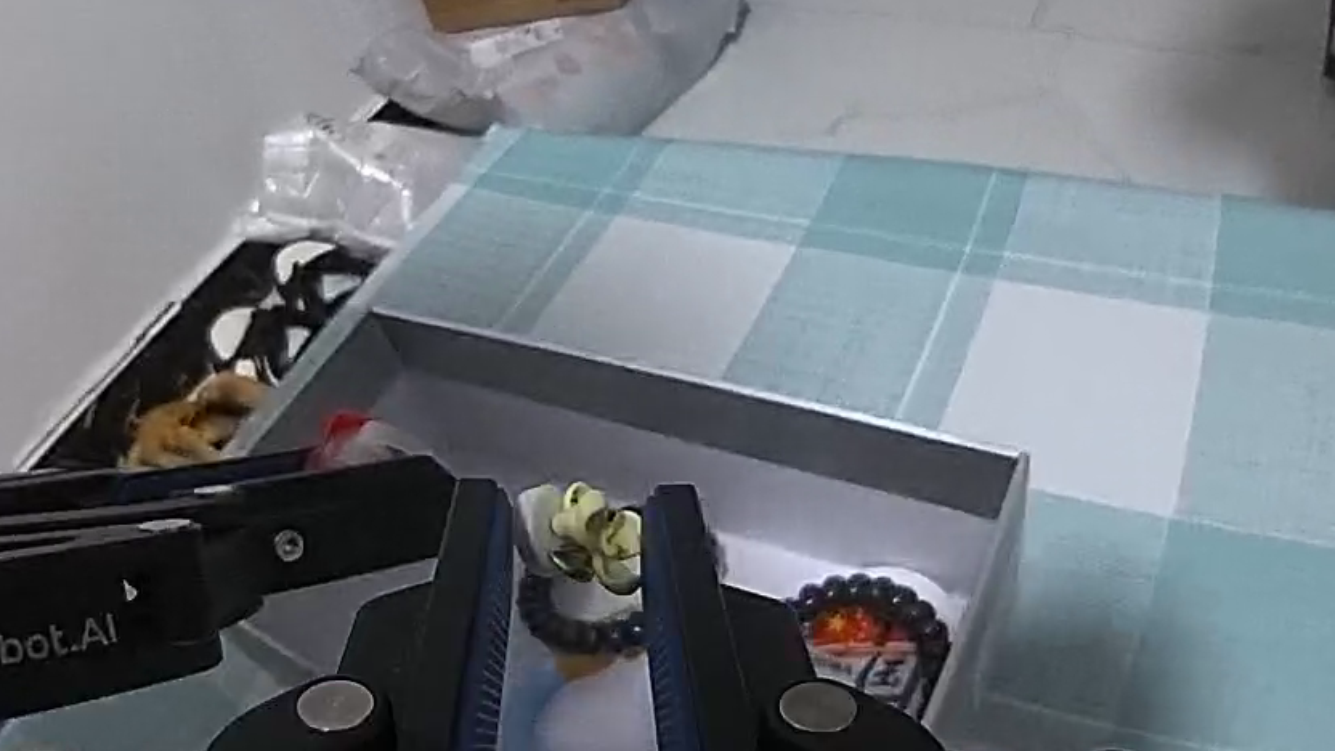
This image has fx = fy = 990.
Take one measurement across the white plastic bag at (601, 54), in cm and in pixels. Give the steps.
Physical size ≈ 44.1 cm
Endpoints: (414, 112), (746, 10)
Apparent size = √((746 - 414)² + (112 - 10)²) = 347 px
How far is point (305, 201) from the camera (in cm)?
111.5
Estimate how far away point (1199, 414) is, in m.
0.23
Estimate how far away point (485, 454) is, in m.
0.29
